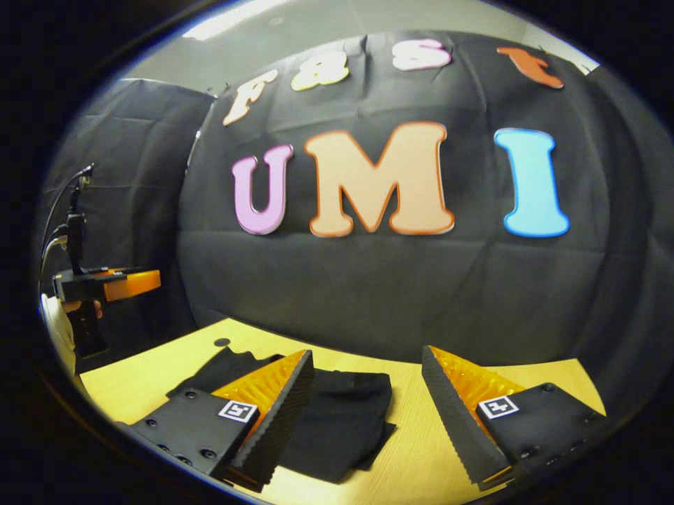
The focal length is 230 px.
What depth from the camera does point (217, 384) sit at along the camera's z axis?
1.117ft

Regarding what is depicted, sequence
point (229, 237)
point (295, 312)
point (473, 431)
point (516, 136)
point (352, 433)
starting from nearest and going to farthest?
point (473, 431) → point (352, 433) → point (516, 136) → point (295, 312) → point (229, 237)

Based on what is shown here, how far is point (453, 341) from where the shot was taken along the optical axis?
1.498 ft

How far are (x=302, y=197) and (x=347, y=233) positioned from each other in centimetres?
17.5

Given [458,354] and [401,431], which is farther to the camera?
[458,354]

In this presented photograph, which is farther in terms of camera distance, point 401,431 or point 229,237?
point 229,237

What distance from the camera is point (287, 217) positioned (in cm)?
63.8

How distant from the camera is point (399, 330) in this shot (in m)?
0.52

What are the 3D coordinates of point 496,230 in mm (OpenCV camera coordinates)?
(341, -64, 417)

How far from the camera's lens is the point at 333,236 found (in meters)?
0.58

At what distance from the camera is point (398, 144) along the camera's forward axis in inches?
19.39

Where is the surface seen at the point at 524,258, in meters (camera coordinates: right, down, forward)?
(0.407, 0.003, 0.385)

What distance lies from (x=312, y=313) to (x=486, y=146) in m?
0.67

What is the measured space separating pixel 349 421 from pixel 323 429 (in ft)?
0.15

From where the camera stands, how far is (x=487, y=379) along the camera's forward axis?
0.249 ft

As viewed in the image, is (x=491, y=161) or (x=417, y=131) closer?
(x=491, y=161)

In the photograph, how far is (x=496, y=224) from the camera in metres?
0.42

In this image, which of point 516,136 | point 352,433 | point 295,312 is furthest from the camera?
point 295,312

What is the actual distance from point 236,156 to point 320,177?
0.42 m

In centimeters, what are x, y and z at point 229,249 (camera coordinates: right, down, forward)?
(-37.5, -2.1, 75.1)

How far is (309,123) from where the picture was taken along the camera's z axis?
0.60 m

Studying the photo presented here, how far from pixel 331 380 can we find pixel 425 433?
0.21m

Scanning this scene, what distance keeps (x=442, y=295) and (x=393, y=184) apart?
1.014 ft
